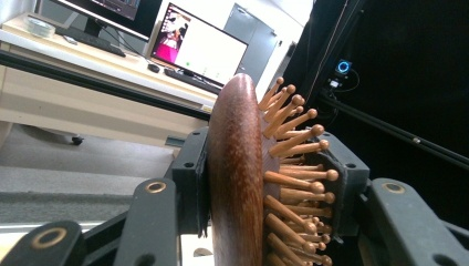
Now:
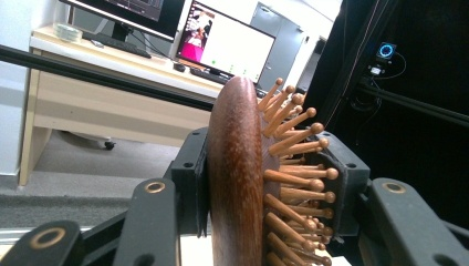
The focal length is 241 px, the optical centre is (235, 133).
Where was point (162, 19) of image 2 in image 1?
[137, 18]
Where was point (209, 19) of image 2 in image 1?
[185, 22]
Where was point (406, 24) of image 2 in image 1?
[360, 45]
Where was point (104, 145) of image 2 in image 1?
[71, 140]
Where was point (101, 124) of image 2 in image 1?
[71, 121]
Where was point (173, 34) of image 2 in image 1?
[148, 34]
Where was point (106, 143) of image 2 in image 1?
[74, 138]
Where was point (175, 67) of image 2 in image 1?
[149, 67]
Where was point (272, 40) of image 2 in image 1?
[245, 46]
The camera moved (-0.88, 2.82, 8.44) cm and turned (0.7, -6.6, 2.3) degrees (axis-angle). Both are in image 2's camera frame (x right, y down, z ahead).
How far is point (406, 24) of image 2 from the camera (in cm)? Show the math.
Same point in image 1: (360, 45)
Lens distortion: small
Corrected for the turn = (360, 45) rotated by (-0.7, 6.6, -2.3) degrees = (393, 36)
Disparity in x = 393 - 406 = -13 px
Pixels from centre = 393 - 235 = 158 px
Depth = (focal length · move right - pixels from centre · move ahead) / disparity = (241 · (-0.88) - 158 · 8.44) / (-13) = (-212.08 - 1333.52) / (-13) = -1545.6 / (-13) = 118.9 cm
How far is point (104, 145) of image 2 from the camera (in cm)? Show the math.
Same point in image 1: (71, 140)
Lens distortion: small
Corrected for the turn = (71, 140) rotated by (-0.7, 6.6, -2.3) degrees = (109, 148)
Disparity in x = 109 - 104 = 5 px, too small to triangulate
Depth ≈ 173.4 cm
